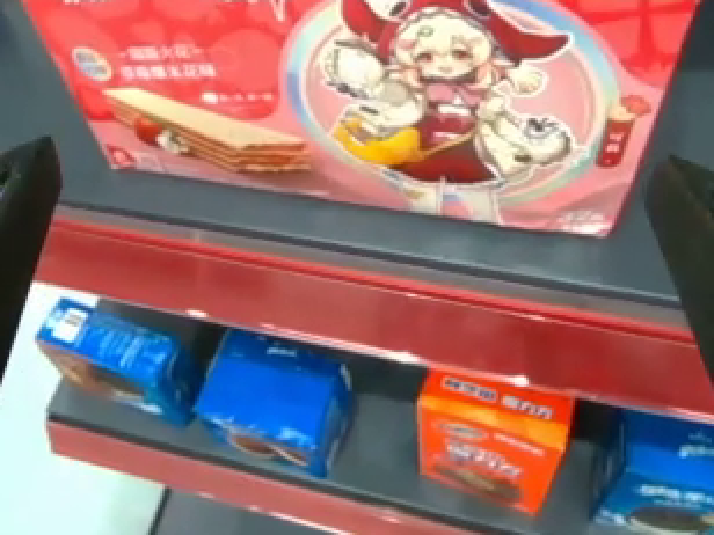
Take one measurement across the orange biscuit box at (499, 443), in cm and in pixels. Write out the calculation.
Real span ≈ 10.3 cm
Opposite edges: (417, 425), (562, 457)
Apparent span = √((562 − 417)² + (457 − 425)²) = 148 px
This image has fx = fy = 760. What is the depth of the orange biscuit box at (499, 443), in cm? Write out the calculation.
Depth = focal length × real span / apparent span = 760 × 10.3 / 148 = 52.9 cm
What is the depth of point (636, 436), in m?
0.55
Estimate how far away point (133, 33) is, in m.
0.28
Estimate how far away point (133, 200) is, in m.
0.35
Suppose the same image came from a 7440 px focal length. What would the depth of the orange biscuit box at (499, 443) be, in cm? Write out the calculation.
Depth = focal length × real span / apparent span = 7440 × 10.3 / 148 = 517.8 cm
